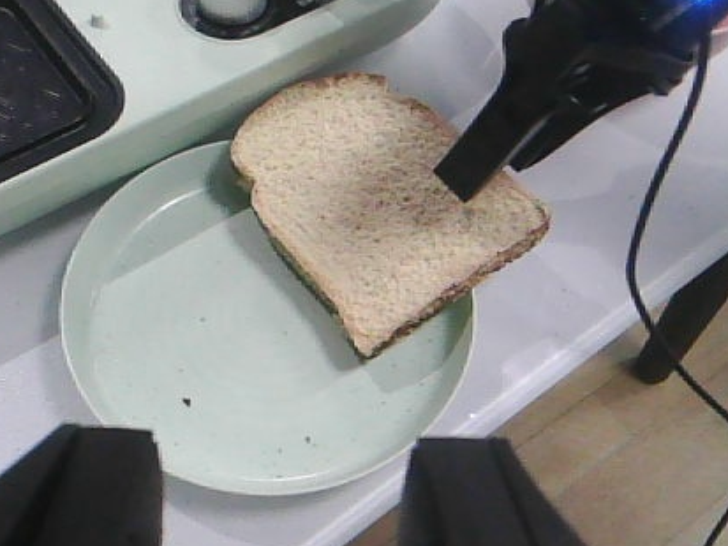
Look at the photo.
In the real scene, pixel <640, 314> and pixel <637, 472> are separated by 34.1 inches, point to point.
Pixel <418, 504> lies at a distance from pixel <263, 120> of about 13.2 inches.
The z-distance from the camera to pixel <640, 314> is 16.8 inches.
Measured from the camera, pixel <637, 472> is 48.0 inches away.
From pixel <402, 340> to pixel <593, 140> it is 6.7 inches.
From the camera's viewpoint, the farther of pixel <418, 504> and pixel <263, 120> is pixel <263, 120>.
